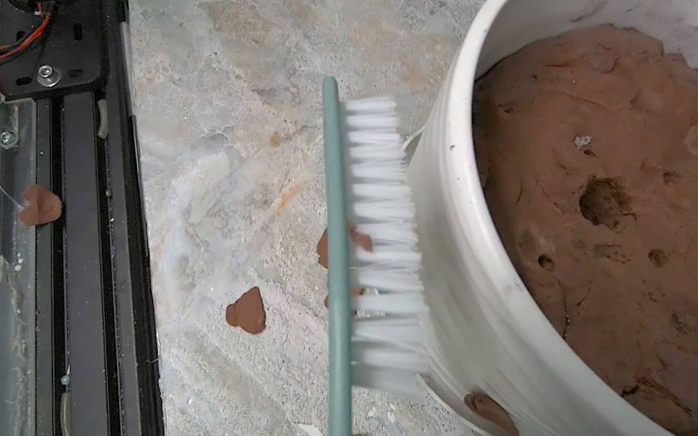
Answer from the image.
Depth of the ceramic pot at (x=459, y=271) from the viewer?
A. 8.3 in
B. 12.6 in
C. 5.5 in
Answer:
C
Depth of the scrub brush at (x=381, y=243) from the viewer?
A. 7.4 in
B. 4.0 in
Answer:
B
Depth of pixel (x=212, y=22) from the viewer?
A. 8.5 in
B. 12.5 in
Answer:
B
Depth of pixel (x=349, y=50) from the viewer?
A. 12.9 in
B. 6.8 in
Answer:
A
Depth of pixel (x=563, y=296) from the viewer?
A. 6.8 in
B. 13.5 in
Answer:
A
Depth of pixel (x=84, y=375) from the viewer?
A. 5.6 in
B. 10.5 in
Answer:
B
